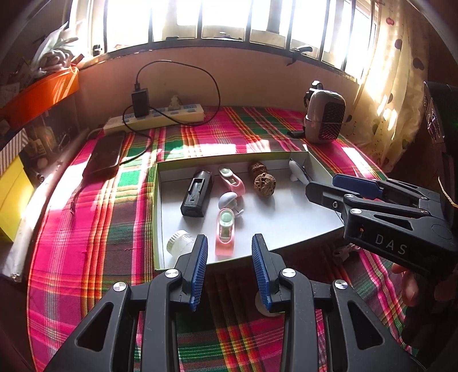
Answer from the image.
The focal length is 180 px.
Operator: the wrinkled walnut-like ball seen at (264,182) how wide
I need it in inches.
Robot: 1 inch
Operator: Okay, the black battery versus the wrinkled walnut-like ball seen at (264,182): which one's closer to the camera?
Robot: the black battery
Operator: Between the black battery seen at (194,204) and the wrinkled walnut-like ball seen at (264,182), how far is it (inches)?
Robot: 4 inches
